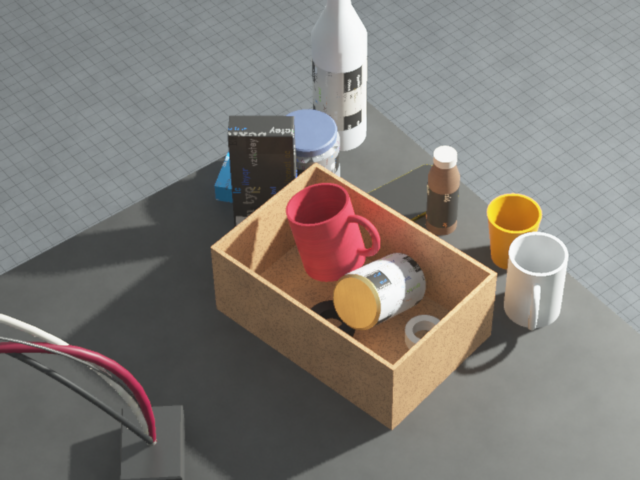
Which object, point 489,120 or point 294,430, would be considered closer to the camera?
point 294,430

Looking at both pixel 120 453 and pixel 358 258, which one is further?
pixel 358 258

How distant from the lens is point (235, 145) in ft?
6.888

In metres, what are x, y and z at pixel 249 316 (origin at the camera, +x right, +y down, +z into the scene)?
(-0.091, 0.098, 2.084)

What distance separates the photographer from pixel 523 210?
2161mm

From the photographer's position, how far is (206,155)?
3631 mm

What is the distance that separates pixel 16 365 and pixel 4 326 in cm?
6.9

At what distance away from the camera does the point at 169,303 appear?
84.34 inches

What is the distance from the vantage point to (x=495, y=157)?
3.614 meters

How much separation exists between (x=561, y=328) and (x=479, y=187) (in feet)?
4.810

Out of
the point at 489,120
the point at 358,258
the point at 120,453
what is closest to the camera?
the point at 120,453

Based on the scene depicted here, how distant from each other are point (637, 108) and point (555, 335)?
1.726 meters

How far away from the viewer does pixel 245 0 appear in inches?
157.38

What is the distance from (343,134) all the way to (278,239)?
0.746 ft

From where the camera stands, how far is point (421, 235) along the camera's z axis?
206.6cm

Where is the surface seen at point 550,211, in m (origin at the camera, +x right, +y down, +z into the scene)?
(0.497, -0.061, 3.499)

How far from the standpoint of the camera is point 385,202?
2250mm
